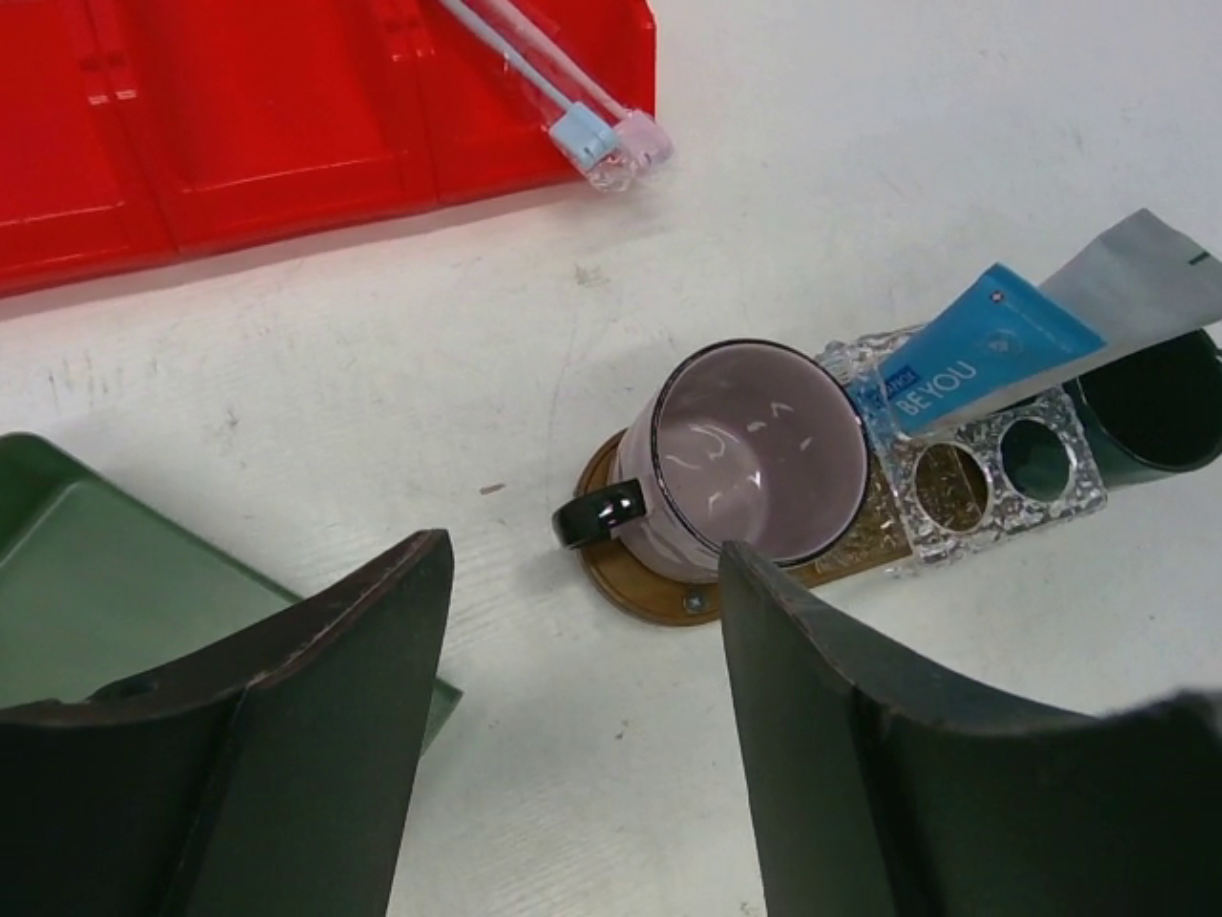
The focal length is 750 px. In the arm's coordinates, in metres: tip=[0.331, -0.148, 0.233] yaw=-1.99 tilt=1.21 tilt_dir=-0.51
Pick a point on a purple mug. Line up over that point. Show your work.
Purple mug: at (749, 449)
Where the gripper would land: (492, 642)
Error right in the picture ≈ 0.113 m
Error up in the picture ≈ 0.090 m
Picture right, in the arm's axes = (cos(yaw), sin(yaw)) = (cos(-1.99), sin(-1.99)) = (-0.407, -0.913)
Picture up, in the arm's axes = (-sin(yaw), cos(yaw)) = (0.913, -0.407)
Move = error right × picture right + error up × picture up = 0.113 × (-0.407, -0.913) + 0.090 × (0.913, -0.407) = (0.036, -0.140) m
Goal = tip + move = (0.331, -0.148) + (0.036, -0.140) = (0.367, -0.288) m
Distance to move = √(0.036² + (-0.140)²) = 0.145 m
Lined up to begin with (within 0.02 m)? 0.145 ≥ 0.02, so no
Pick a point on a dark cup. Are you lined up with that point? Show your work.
Dark cup: at (1148, 405)
Where the gripper would land: (492, 642)
Error right in the picture ≈ 0.314 m
Error up in the picture ≈ 0.119 m
Picture right, in the arm's axes = (cos(yaw), sin(yaw)) = (cos(-1.99), sin(-1.99)) = (-0.407, -0.913)
Picture up, in the arm's axes = (-sin(yaw), cos(yaw)) = (0.913, -0.407)
Move = error right × picture right + error up × picture up = 0.314 × (-0.407, -0.913) + 0.119 × (0.913, -0.407) = (-0.019, -0.335) m
Goal = tip + move = (0.331, -0.148) + (-0.019, -0.335) = (0.312, -0.483) m
Distance to move = √((-0.019)² + (-0.335)²) = 0.336 m
Lined up (within 0.02 m)? 0.336 ≥ 0.02, so no
